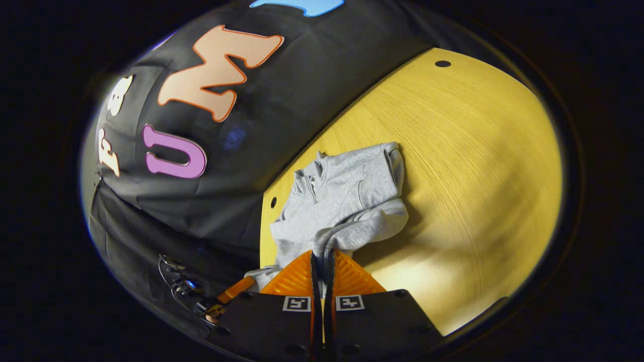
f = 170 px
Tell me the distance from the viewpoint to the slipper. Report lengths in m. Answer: I don't see a slipper.
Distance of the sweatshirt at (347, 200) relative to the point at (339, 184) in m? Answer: Looks like 0.120 m.
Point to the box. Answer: This photo doesn't show any box.
